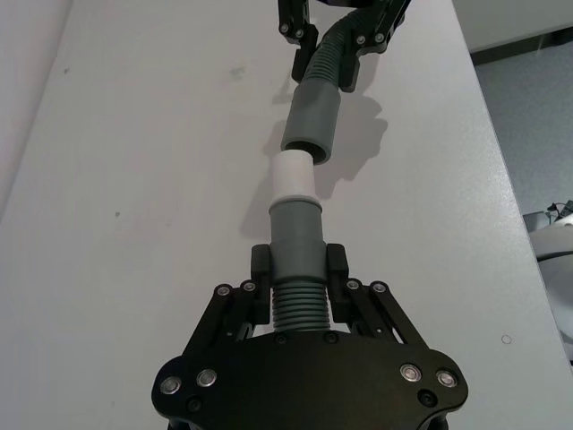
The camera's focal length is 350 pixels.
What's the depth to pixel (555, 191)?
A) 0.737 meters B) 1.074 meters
B
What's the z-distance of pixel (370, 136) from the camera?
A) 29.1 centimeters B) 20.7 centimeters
A
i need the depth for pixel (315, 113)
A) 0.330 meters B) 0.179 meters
B
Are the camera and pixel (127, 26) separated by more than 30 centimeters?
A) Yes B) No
A
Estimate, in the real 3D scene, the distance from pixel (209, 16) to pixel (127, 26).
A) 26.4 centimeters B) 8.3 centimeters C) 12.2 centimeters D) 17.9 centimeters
C
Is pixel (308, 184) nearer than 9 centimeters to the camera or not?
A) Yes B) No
B
